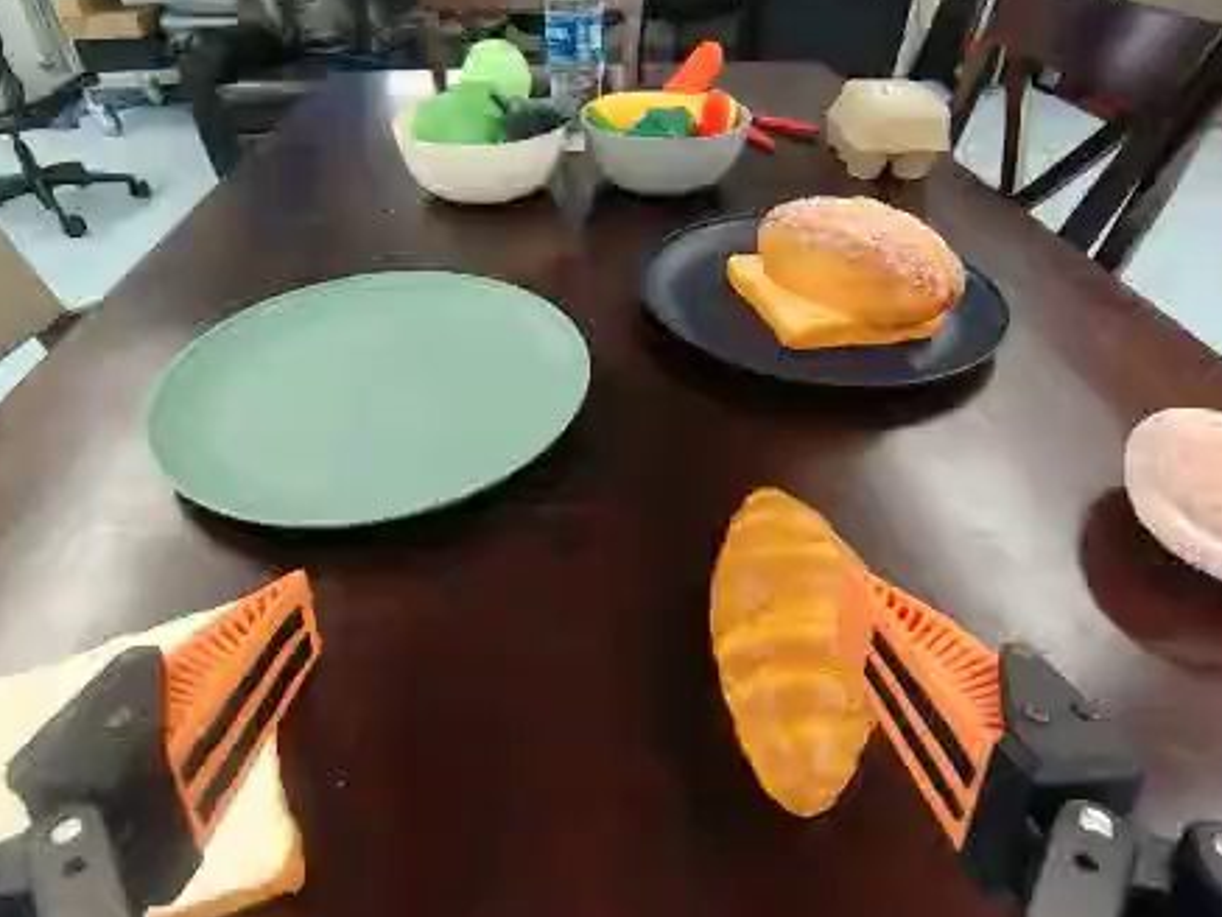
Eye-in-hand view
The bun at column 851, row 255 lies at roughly 40.3 cm from the camera.
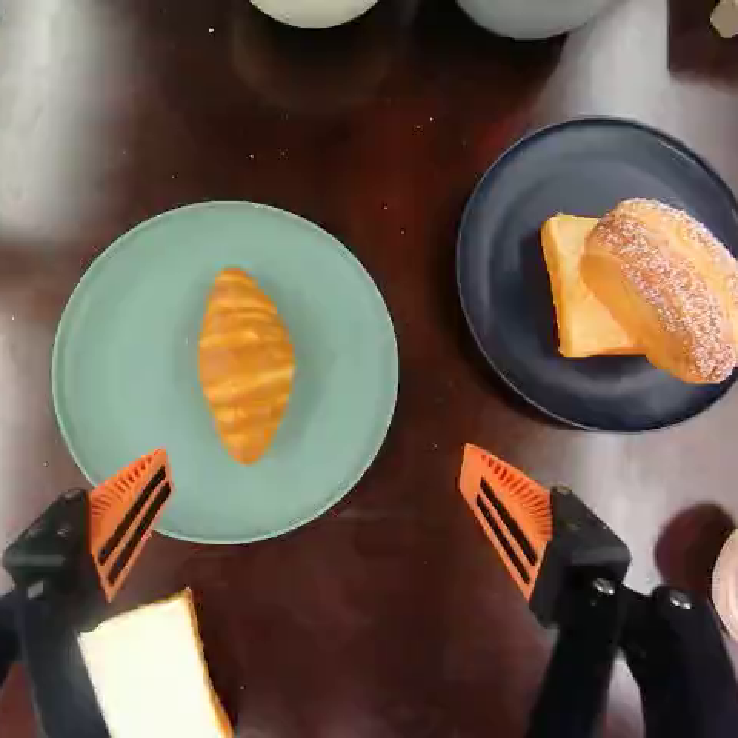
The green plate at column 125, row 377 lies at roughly 27.6 cm from the camera.
